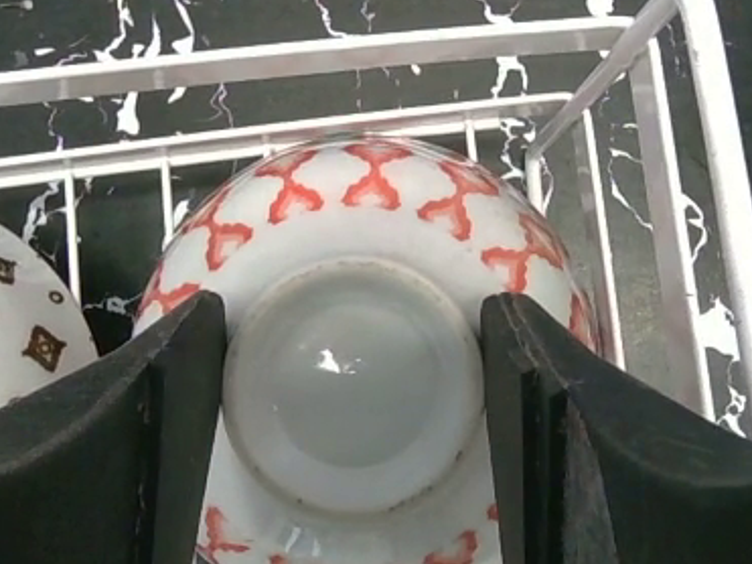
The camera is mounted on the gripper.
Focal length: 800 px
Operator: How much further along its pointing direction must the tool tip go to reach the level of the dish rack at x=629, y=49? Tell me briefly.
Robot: About 3.5cm, forward only.
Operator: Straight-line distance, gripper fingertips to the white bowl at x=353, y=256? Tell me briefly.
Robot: That's about 1.5cm.
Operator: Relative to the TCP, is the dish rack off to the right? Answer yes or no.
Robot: Yes.
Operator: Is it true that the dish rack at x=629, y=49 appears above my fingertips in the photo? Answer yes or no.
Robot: Yes.
